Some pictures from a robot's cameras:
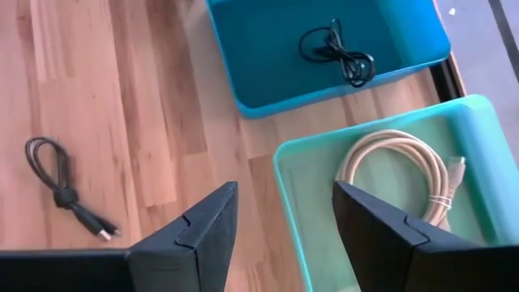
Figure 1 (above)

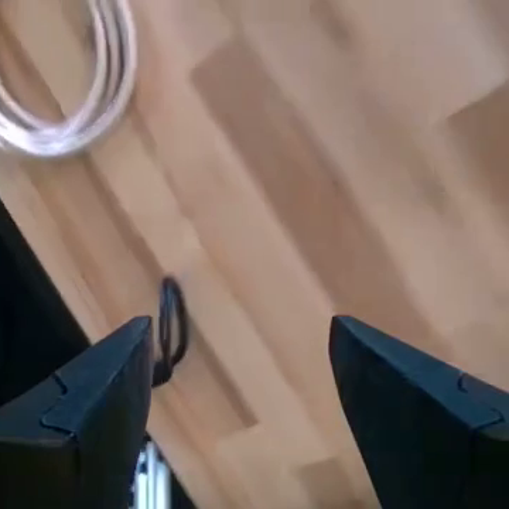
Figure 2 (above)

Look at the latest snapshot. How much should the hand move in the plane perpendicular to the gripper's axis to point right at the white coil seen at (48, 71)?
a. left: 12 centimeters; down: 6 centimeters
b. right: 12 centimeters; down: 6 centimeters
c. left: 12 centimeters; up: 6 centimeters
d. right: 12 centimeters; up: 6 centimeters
c
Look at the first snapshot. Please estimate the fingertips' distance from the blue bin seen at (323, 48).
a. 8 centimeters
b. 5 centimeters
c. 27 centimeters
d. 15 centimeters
c
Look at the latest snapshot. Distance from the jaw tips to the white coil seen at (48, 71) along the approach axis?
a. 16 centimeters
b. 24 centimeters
b
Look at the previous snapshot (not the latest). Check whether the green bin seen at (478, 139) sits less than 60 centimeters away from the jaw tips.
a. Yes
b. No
a
